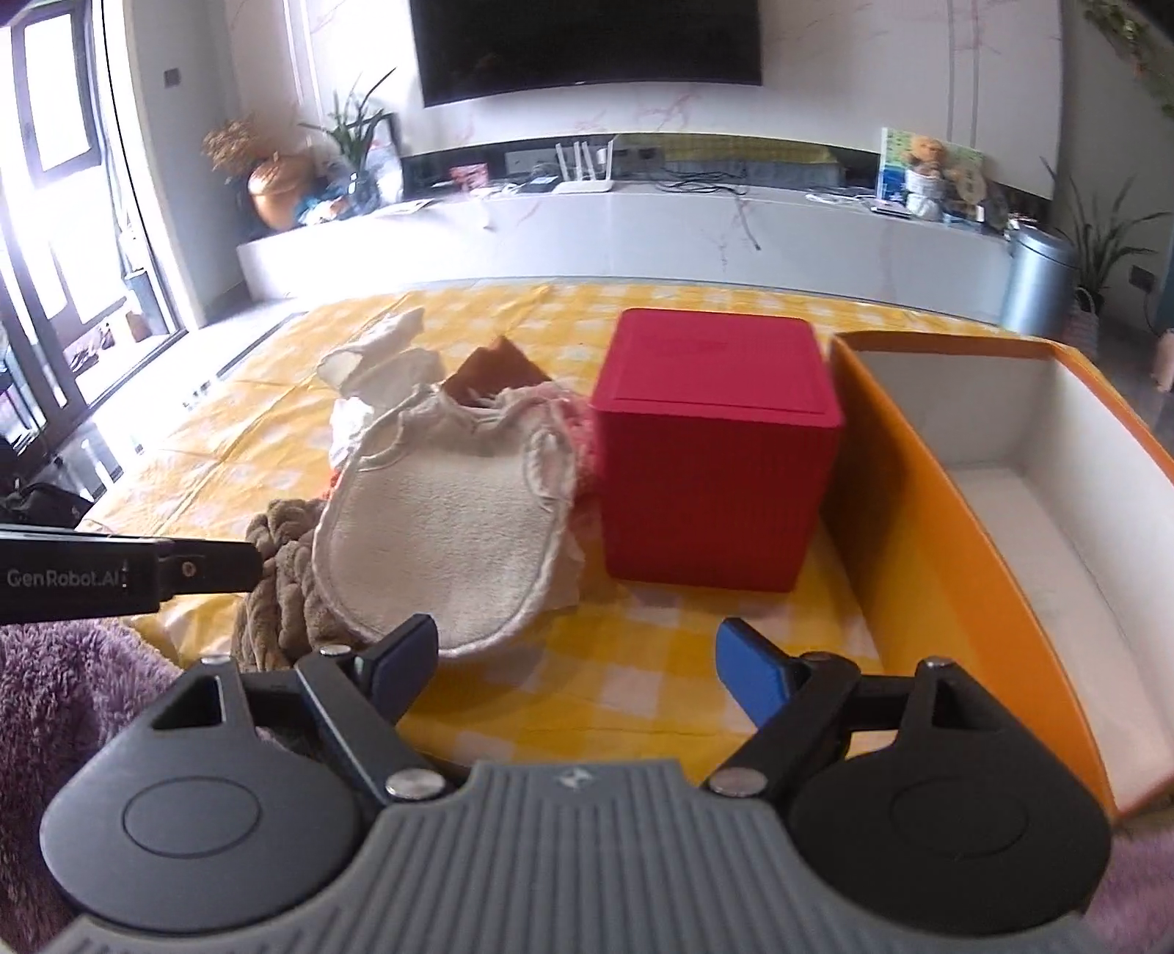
Would the part of the open orange box at pixel (1026,514) survive a crop that discards the left half of the image? Answer in JSON.

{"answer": "yes"}

To push the white cloth at pixel (374,360) off the nearer of the photo's left and right edges, which side of it do I poke, left or right? Answer in JSON.

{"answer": "right"}

If the brown towel at pixel (282,580) is the target, which direction of camera turn would correct the aim, left or right? Answer in JSON.

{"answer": "left"}

